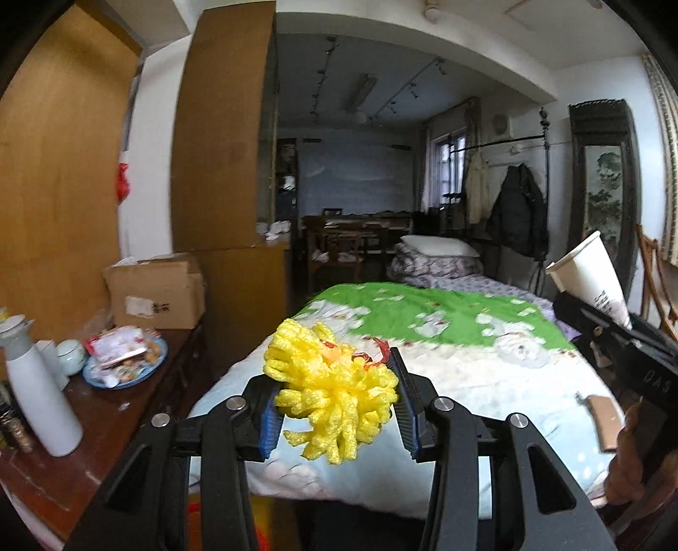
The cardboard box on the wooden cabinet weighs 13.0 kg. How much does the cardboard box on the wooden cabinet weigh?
The cardboard box weighs 13.0 kg.

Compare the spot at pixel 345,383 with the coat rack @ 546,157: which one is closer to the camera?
The spot at pixel 345,383.

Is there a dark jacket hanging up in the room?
Yes, a dark jacket is hanging near the right wall.

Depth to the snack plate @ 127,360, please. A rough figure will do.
~23 in.

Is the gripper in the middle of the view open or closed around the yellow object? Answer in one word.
Closed

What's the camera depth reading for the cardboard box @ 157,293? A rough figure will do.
~32 in.

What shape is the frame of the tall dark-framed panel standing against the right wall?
Tall and rectangular

